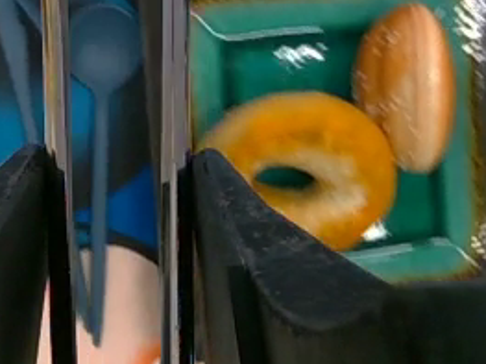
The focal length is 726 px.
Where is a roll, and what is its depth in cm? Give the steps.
Location: (405, 85)
Opposite edges: (404, 4), (404, 170)
Size in the image = 170 − 4 = 166 px
Physical size ≈ 8.2 cm
Depth = focal length × physical size / size in the image = 726 × 8.2 / 166 = 35.9 cm
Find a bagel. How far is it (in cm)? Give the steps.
Location: (296, 165)
Opposite edges: (250, 103), (383, 217)
Size in the image = √((383 − 250)² + (217 − 103)²) = 175 px
Physical size ≈ 8.7 cm
Depth = focal length × physical size / size in the image = 726 × 8.7 / 175 = 36.1 cm
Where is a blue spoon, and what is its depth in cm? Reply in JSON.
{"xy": [100, 65], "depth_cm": 36.8}
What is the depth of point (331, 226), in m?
0.350
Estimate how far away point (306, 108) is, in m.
0.334
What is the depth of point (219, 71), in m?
0.374
